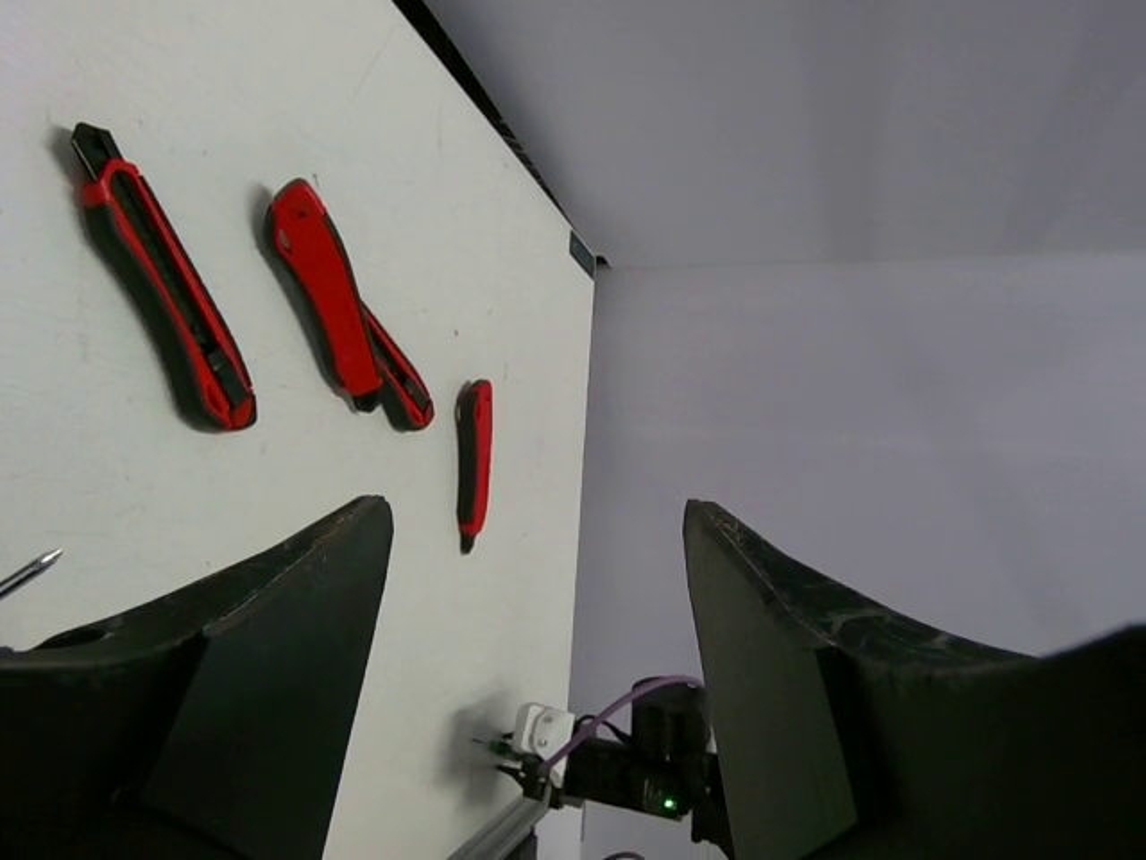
- Looking at the red-and-black tool handle seen at (133, 233), how wide is it?
1. 3.1 centimeters
2. 2.1 centimeters
- 1
